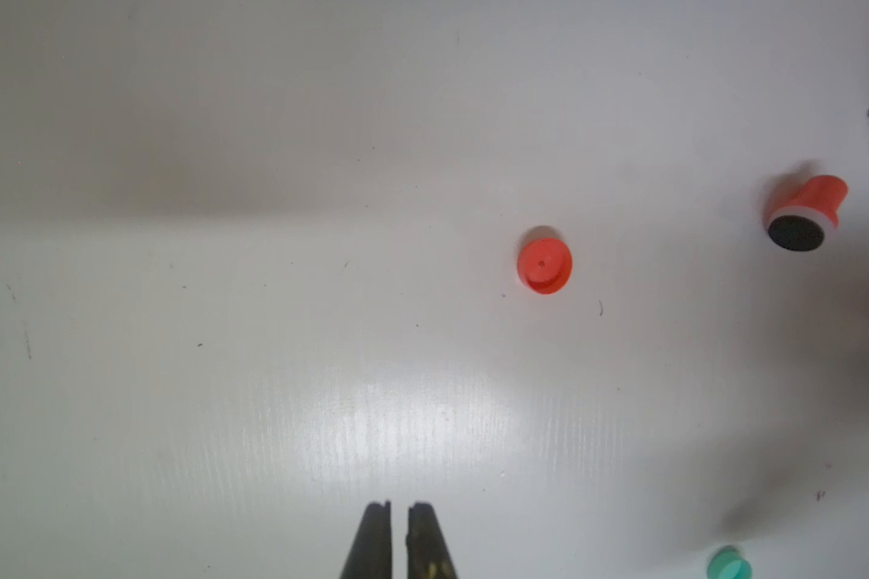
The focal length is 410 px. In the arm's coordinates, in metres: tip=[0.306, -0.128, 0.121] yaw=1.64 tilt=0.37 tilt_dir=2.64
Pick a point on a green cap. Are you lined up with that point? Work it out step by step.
Green cap: at (728, 570)
Where the gripper would land: (354, 368)
Offset right in the image ≈ 0.241 m
Offset up in the image ≈ -0.145 m
Image right, in the arm's axes = (cos(yaw), sin(yaw)) = (cos(1.64), sin(1.64)) = (-0.069, 0.998)
Image up, in the arm's axes = (-sin(yaw), cos(yaw)) = (-0.998, -0.069)
Move = offset right · image right + offset up · image up = 0.241 · (-0.069, 0.998) + (-0.145) · (-0.998, -0.069) = (0.128, 0.251) m
New position = tip + move = (0.306, -0.128) + (0.128, 0.251) = (0.434, 0.123) m
Distance to move = √(0.128² + 0.251²) = 0.282 m
Lined up (within 0.02 m)? 0.282 ≥ 0.02, so no
